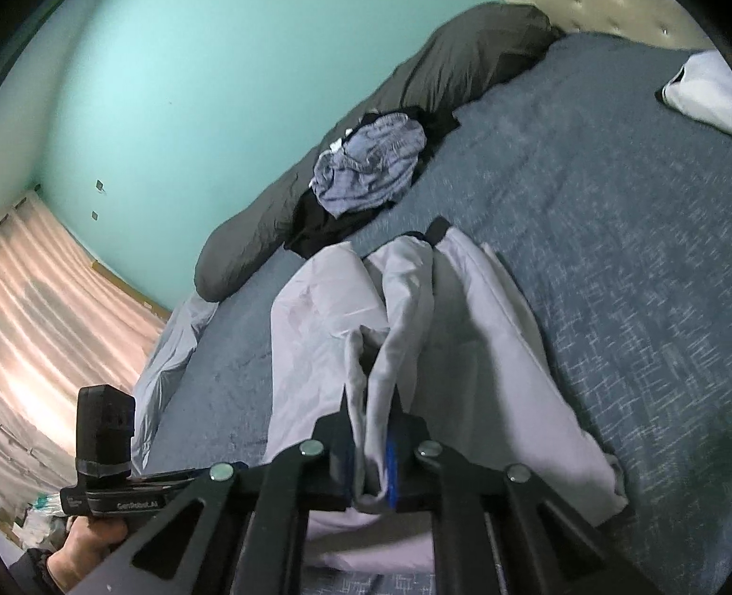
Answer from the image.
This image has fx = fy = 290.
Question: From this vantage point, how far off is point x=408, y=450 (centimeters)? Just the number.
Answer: 8.1

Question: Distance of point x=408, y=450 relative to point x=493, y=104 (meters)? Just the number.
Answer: 0.857

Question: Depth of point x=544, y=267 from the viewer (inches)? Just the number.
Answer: 9.4

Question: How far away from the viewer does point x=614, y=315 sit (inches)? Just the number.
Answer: 6.2

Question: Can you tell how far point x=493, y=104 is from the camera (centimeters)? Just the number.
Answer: 61.5

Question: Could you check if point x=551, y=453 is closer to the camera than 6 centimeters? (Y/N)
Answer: N

